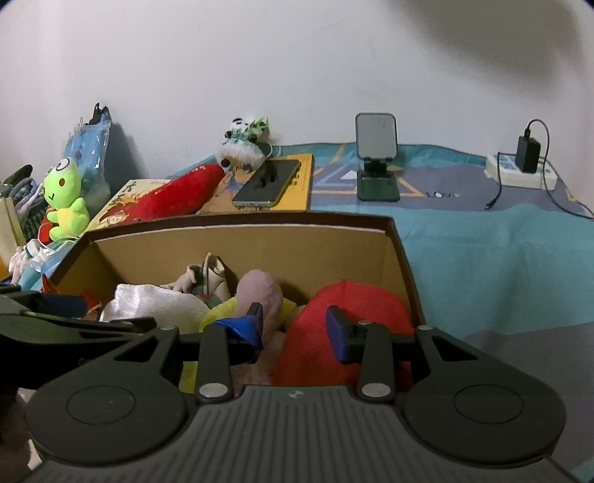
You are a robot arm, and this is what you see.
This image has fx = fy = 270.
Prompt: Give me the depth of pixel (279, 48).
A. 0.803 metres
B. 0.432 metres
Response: B

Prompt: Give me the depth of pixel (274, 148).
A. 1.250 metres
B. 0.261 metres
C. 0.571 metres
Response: C

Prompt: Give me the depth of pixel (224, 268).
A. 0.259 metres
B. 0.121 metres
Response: A

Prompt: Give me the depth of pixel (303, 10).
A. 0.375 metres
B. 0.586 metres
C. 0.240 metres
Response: A

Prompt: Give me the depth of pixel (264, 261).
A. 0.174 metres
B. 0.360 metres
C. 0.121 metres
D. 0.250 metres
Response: D

